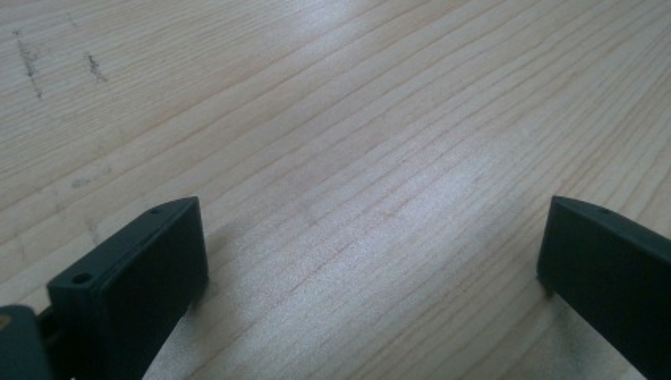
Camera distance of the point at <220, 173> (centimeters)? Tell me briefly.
From where the picture was taken, the point at <220, 173> is about 11.6 cm away.
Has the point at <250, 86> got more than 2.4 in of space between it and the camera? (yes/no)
Yes.
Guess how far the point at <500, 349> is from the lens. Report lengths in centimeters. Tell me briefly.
The estimated depth of the point at <500, 349> from the camera is 9.3 cm.
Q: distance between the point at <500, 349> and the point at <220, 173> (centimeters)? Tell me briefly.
Between the point at <500, 349> and the point at <220, 173>, the distance is 10.0 cm.
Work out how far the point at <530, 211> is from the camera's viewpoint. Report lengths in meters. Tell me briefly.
In this image, the depth of the point at <530, 211> is roughly 0.110 m.
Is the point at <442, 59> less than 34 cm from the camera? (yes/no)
Yes.
